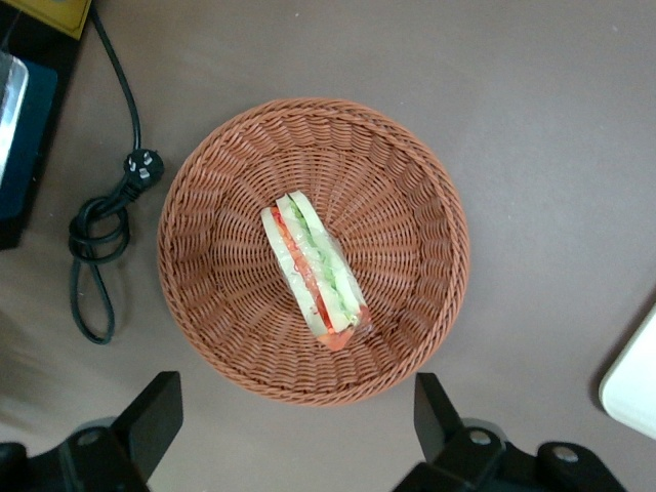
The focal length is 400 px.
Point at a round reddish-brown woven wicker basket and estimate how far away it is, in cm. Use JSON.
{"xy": [379, 189], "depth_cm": 39.3}
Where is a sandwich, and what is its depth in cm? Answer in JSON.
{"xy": [315, 269], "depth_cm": 33.0}
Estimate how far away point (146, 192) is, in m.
0.422
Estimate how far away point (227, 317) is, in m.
0.424
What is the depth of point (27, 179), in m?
0.397
